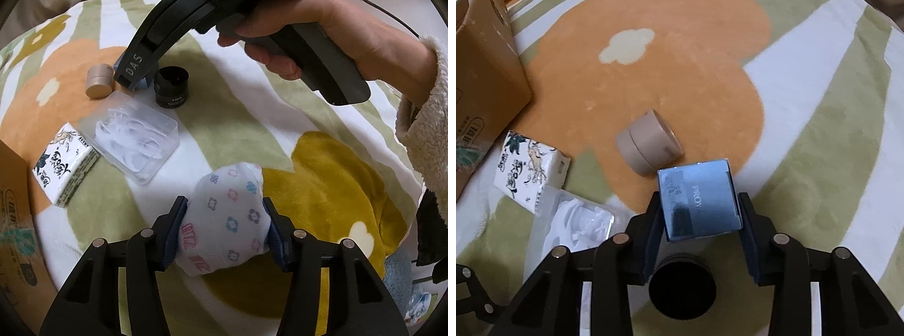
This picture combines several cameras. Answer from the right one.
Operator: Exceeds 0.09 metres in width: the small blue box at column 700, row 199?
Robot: No
